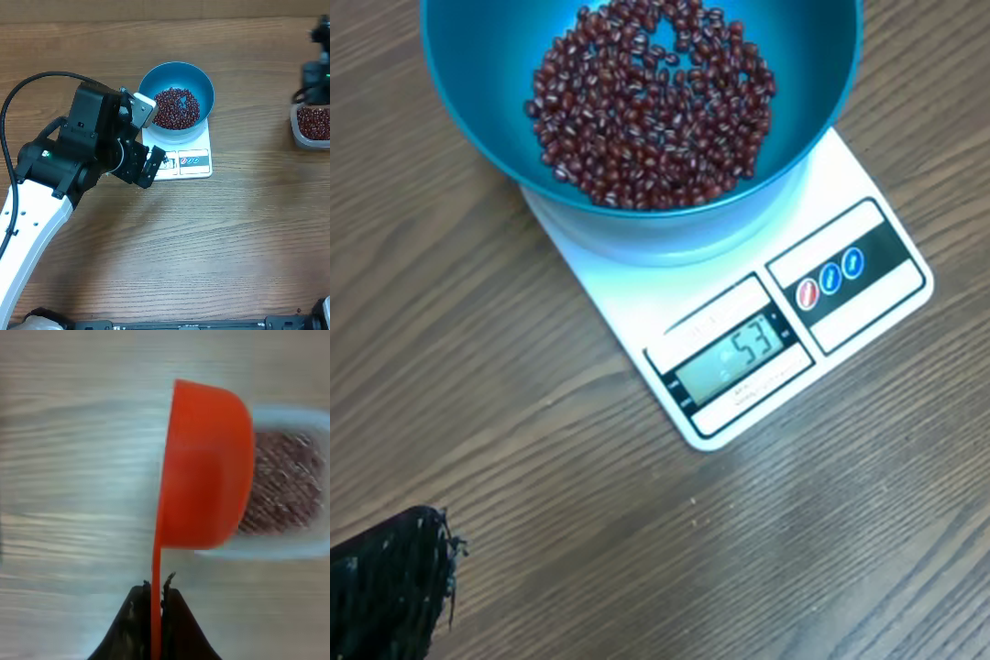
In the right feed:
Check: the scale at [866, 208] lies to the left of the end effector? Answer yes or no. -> no
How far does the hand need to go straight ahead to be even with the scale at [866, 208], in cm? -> Roughly 23.1 centimetres ahead of the tips.
